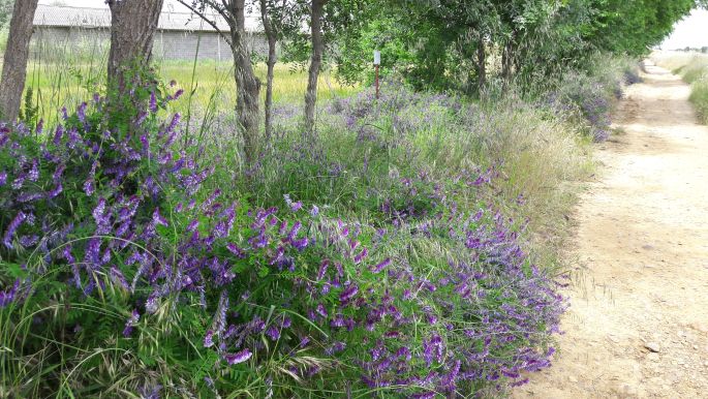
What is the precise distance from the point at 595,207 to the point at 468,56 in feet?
17.1

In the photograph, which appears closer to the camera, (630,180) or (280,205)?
(280,205)

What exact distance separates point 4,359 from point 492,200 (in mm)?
4316

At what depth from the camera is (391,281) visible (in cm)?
295

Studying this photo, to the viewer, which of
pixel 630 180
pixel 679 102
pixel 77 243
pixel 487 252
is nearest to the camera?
pixel 77 243

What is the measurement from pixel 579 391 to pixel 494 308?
2.01ft

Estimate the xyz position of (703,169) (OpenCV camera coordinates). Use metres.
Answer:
(5.21, -0.45, 9.45)

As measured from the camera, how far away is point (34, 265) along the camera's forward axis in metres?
2.02

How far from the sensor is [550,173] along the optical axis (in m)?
7.34

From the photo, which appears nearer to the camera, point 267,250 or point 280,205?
point 267,250

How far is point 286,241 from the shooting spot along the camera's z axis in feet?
7.98

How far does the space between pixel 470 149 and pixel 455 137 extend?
21 cm

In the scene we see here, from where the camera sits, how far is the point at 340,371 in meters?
2.45

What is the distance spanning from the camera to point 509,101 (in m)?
8.69

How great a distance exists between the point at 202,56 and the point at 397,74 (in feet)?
22.3

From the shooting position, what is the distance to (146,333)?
203 centimetres

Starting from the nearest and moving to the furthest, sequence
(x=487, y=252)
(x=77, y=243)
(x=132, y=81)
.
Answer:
1. (x=77, y=243)
2. (x=132, y=81)
3. (x=487, y=252)

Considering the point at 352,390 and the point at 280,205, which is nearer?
the point at 352,390

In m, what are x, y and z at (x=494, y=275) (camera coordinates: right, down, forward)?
(0.80, 0.43, 3.61)

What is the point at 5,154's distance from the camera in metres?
2.24

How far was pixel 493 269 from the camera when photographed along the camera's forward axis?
369 cm

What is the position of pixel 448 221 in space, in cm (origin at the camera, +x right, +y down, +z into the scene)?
(62, 15, 414)

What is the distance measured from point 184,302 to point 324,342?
572mm
